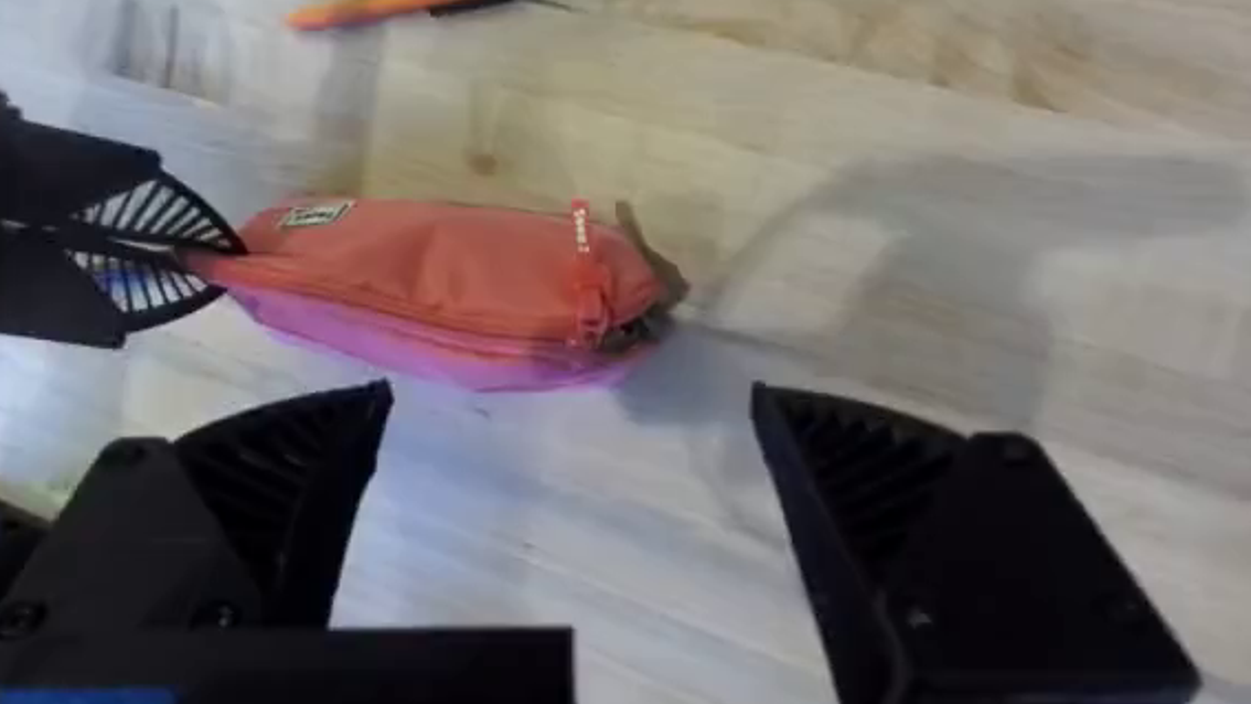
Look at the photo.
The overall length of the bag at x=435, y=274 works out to 211 mm.
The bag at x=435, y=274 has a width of 79 mm.
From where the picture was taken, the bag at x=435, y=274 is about 349 mm away.
